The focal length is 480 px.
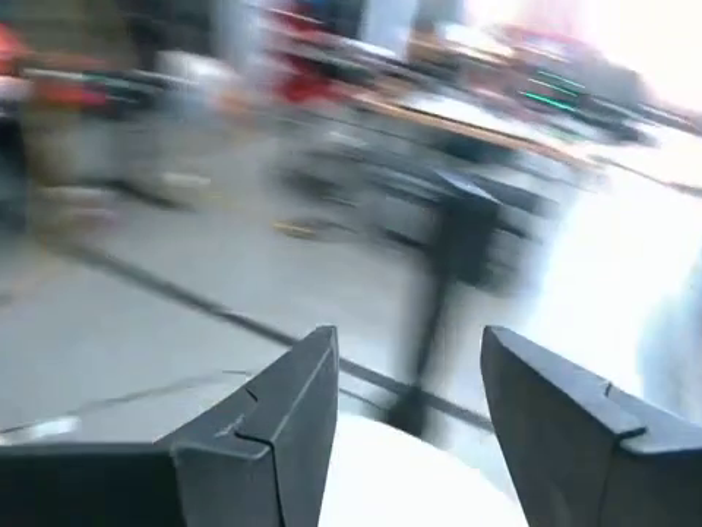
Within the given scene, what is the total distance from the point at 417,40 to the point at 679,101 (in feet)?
6.165

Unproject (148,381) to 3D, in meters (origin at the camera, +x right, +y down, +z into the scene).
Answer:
(-0.801, 0.466, 1.897)

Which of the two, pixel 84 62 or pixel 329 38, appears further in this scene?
pixel 329 38

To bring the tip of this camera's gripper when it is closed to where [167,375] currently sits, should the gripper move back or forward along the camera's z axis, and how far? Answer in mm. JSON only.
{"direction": "forward", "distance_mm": 1824}

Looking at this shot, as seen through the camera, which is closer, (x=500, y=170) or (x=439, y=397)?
(x=439, y=397)

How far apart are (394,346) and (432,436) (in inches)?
20.23

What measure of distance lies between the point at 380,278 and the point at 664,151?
7.480 feet

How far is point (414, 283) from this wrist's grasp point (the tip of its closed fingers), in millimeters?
2710

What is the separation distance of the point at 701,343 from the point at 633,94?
5.669ft

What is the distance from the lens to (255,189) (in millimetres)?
3650

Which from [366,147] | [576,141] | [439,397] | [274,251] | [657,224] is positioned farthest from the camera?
[657,224]

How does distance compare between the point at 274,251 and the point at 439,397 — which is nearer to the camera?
the point at 439,397

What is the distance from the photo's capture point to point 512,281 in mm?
3085

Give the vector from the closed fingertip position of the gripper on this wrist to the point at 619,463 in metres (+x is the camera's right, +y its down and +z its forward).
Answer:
(0.019, 0.005, -0.053)

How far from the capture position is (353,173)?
3472mm

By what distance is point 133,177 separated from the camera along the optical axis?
343.5 centimetres

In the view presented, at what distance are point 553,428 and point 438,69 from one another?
3793 mm

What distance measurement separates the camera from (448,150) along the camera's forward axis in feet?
9.065

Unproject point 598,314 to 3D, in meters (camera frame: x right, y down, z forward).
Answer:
(1.535, 0.312, 2.877)

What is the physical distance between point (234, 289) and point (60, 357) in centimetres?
84.4

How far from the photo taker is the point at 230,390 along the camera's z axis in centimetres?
190.3

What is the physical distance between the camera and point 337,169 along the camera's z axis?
3.531 m

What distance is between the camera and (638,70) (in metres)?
3.174

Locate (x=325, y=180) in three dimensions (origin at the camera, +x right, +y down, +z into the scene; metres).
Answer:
(-0.190, -0.626, 3.611)

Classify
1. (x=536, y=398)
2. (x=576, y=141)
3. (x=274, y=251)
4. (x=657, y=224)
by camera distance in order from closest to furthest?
(x=536, y=398) → (x=576, y=141) → (x=274, y=251) → (x=657, y=224)

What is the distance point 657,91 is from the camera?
3.184m

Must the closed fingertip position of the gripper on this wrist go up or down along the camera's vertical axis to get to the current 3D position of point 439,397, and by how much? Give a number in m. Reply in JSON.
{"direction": "down", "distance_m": 0.571}
